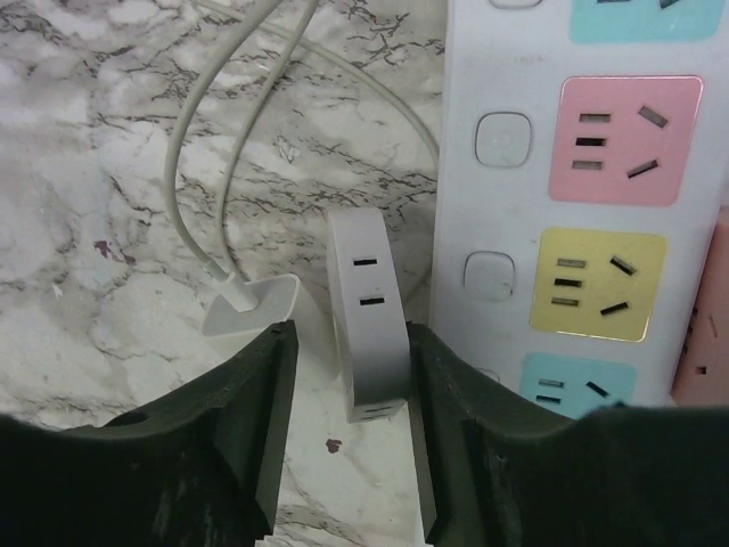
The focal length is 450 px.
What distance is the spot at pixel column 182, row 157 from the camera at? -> 19.5 cm.
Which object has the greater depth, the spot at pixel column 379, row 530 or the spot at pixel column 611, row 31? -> The spot at pixel column 379, row 530.
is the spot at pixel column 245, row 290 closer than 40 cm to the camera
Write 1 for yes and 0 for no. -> 1
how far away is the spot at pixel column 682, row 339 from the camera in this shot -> 13.2 cm.
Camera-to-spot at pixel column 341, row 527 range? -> 23.7 cm.
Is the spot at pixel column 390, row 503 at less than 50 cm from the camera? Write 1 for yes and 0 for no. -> 1
